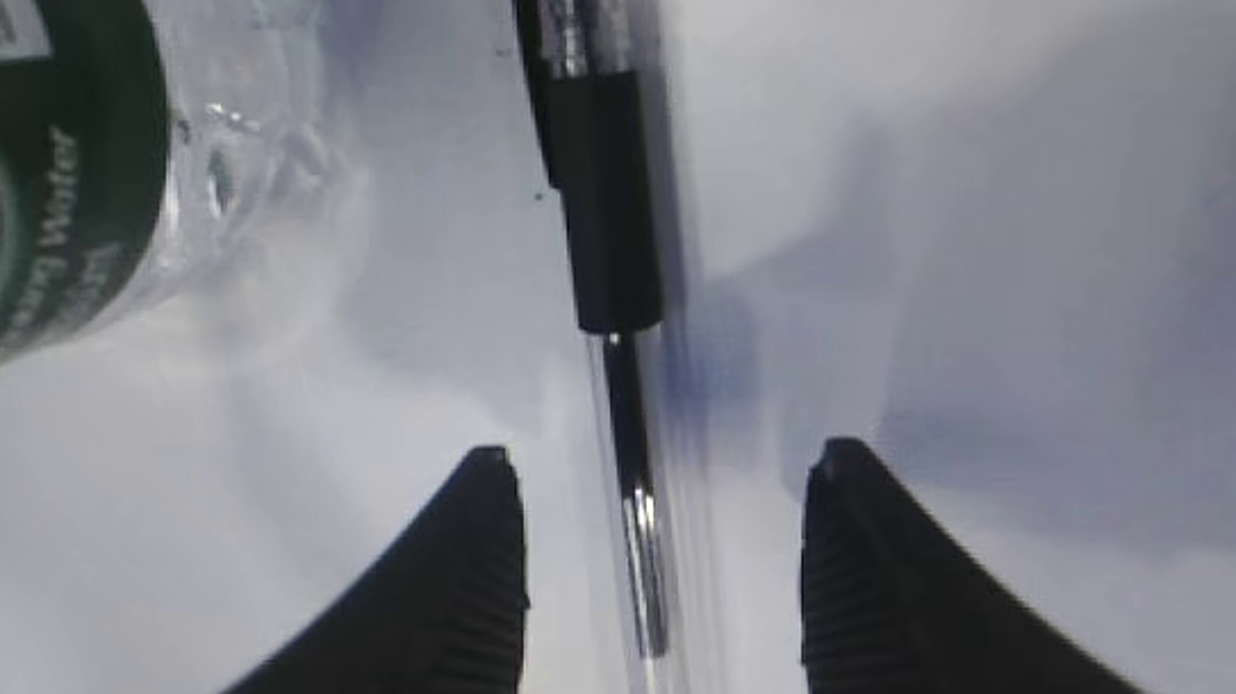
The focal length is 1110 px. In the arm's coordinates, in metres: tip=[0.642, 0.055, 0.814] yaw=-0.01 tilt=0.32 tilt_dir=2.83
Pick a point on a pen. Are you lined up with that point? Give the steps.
Pen: pixel (604, 194)
Where the gripper would land: (695, 399)
Offset right in the picture ≈ -0.009 m
Offset up in the picture ≈ 0.027 m
Picture right, in the arm's axes = (cos(yaw), sin(yaw)) = (cos(-0.01), sin(-0.01)) = (1.000, -0.010)
Picture up, in the arm's axes = (-sin(yaw), cos(yaw)) = (0.010, 1.000)
Move = offset right × picture right + offset up × picture up = -0.009 × (1.000, -0.010) + 0.027 × (0.010, 1.000) = (-0.009, 0.027) m
Target = tip + move = (0.642, 0.055) + (-0.009, 0.027) = (0.633, 0.082) m
Distance to move = √((-0.009)² + 0.027²) = 0.028 m
Lined up (within 0.02 m)? 0.028 ≥ 0.02, so no
